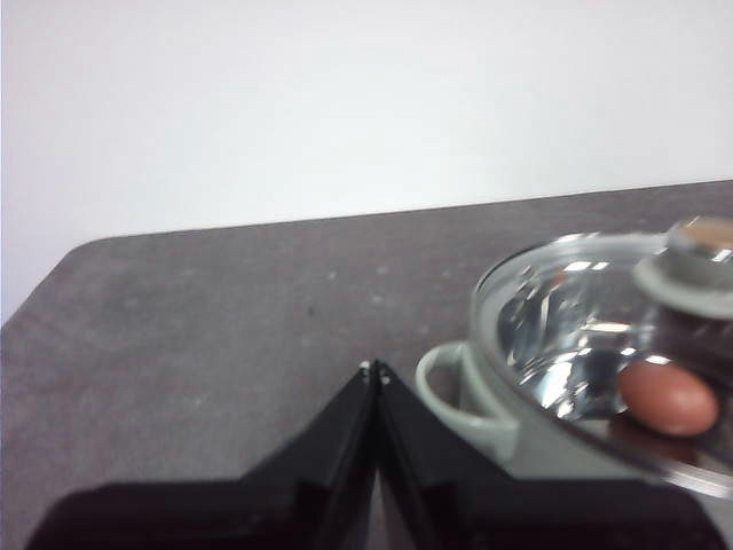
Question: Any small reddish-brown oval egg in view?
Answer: Yes.

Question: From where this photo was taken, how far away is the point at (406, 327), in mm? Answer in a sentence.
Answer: The point at (406, 327) has a depth from the camera of 534 mm.

